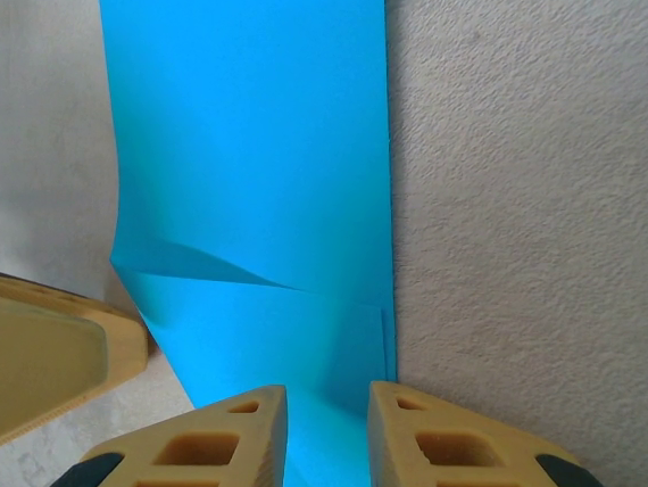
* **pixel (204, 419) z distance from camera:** 7.5 centimeters
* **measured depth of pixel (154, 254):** 13.7 centimeters
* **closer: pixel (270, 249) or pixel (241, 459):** pixel (241, 459)
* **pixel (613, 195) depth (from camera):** 6.4 centimeters
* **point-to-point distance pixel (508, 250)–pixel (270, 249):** 5.4 centimeters
